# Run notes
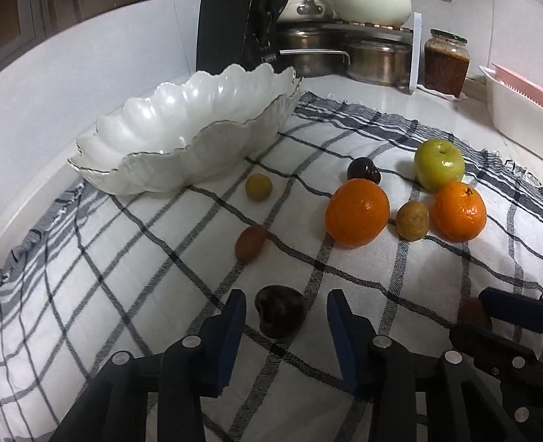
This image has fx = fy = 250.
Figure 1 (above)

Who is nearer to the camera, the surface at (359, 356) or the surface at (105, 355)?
The surface at (359, 356)
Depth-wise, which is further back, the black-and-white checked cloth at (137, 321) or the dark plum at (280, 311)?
The black-and-white checked cloth
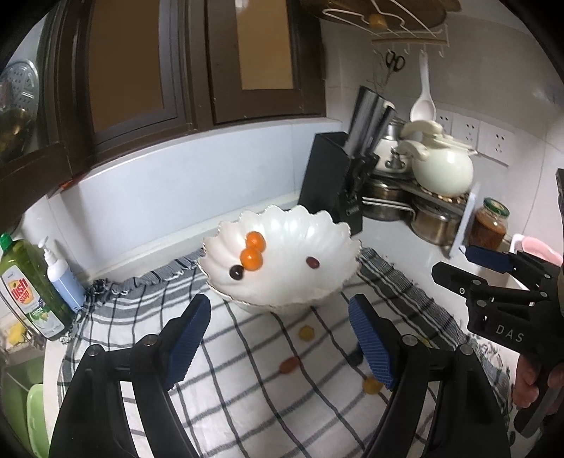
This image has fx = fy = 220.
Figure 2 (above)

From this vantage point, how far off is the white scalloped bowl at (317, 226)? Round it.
18 in
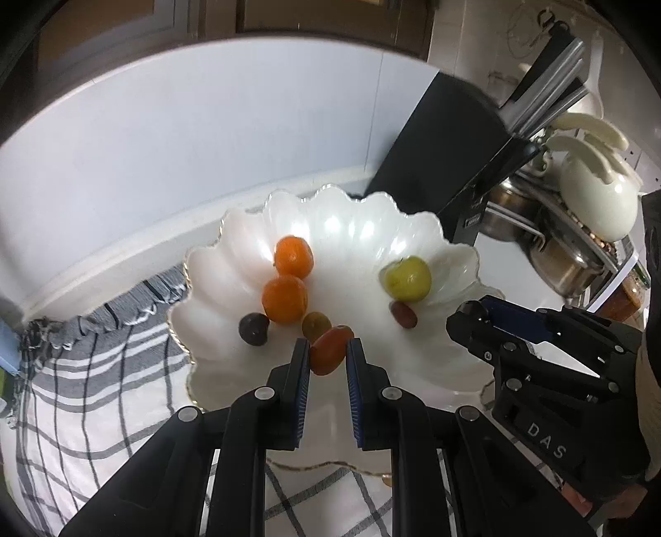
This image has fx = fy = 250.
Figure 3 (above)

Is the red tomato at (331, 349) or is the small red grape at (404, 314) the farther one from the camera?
The small red grape
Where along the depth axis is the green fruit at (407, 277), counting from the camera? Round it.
9 in
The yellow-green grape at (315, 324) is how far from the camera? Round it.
8 in
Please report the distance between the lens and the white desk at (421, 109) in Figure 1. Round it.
13 in
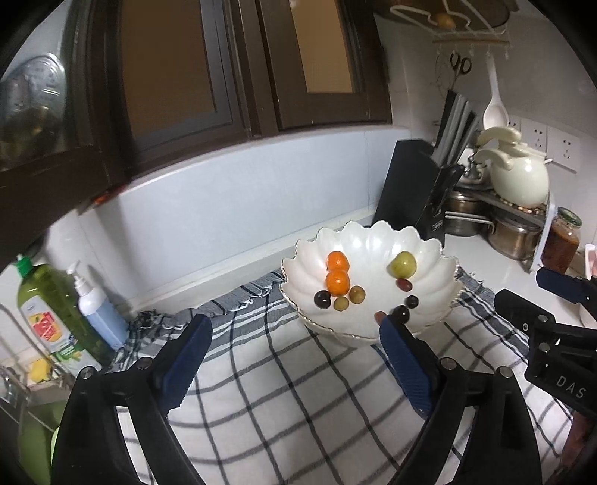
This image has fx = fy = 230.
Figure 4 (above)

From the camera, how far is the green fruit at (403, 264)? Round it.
14 in
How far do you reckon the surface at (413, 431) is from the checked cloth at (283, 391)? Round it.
7 in
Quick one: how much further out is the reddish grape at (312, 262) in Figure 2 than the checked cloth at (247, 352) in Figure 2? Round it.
5 in
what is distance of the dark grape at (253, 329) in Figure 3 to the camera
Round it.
8 in
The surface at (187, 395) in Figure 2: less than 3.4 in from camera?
No
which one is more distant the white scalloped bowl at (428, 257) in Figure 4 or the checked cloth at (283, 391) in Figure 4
The white scalloped bowl
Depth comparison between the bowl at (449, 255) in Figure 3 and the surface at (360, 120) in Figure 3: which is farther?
The surface at (360, 120) in Figure 3
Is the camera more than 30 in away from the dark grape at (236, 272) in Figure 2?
No
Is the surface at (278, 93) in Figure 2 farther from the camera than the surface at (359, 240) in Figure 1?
Yes
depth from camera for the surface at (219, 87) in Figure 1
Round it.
14 in
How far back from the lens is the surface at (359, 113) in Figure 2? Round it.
12 in
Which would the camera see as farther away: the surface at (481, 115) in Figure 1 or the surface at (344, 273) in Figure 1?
The surface at (481, 115) in Figure 1
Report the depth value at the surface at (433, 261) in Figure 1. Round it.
6 in
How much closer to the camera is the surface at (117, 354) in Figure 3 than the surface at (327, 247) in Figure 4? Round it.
10 in
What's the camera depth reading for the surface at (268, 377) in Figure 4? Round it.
11 in
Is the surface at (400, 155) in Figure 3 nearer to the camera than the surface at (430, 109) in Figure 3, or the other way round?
The surface at (430, 109) in Figure 3
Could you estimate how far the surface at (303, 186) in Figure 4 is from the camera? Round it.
17 in
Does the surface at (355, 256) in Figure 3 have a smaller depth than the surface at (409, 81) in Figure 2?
Yes
